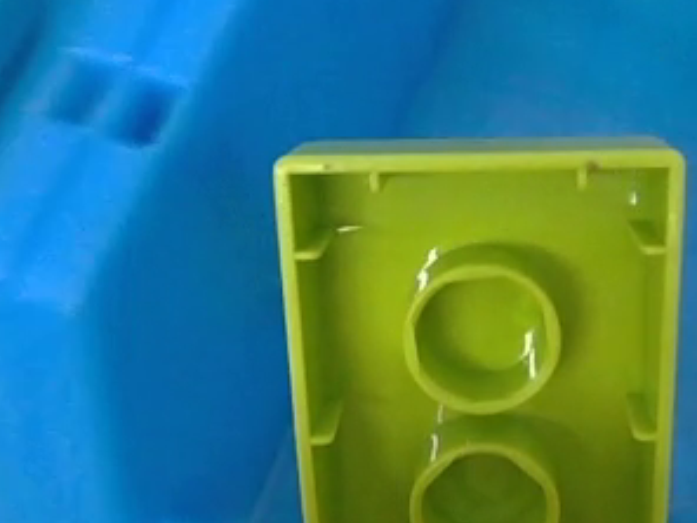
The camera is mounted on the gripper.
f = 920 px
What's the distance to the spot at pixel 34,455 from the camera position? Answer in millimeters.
152mm
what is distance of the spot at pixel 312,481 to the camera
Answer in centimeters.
7.8cm
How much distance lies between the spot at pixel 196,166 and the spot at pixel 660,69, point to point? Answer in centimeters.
15.9cm
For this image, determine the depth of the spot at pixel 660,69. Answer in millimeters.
254mm
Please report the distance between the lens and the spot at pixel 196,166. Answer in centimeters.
15.0cm
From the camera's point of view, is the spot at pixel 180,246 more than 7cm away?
yes
